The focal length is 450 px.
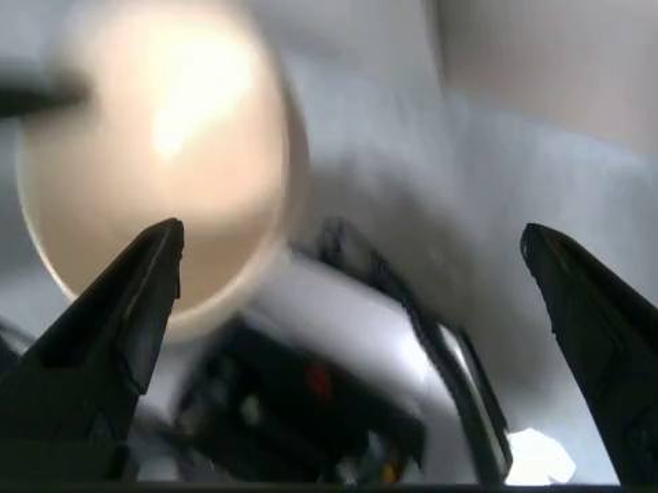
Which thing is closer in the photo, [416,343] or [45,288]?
[416,343]

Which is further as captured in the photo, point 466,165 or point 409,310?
point 466,165

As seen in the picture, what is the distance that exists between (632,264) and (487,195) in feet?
0.699

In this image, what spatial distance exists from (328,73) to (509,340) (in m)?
0.503

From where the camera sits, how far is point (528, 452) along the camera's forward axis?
665 millimetres

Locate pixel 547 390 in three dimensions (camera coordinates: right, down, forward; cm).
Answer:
(31.8, 21.0, 65.6)

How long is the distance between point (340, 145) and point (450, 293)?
292mm

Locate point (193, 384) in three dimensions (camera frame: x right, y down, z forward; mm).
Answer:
(-176, 179, 582)

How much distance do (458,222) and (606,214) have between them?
19.7cm

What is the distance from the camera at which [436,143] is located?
68.4 cm

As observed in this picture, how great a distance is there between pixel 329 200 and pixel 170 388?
37.0 centimetres

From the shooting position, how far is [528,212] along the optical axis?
25.72 inches

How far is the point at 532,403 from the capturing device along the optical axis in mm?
663

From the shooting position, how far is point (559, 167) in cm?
63.6

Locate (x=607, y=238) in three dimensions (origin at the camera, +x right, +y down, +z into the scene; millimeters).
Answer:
(385, -11, 622)

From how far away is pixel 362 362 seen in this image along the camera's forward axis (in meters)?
0.501

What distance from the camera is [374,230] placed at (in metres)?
0.723

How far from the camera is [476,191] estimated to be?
67.2 centimetres

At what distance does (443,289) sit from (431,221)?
107 mm

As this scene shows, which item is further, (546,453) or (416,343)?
(546,453)

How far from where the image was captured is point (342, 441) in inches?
20.99
